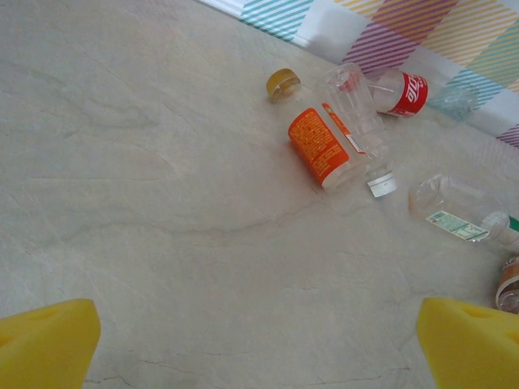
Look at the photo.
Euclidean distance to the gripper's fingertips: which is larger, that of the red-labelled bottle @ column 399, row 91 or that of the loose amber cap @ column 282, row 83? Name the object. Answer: The red-labelled bottle
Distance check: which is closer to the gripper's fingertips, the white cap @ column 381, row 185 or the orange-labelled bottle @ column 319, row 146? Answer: The orange-labelled bottle
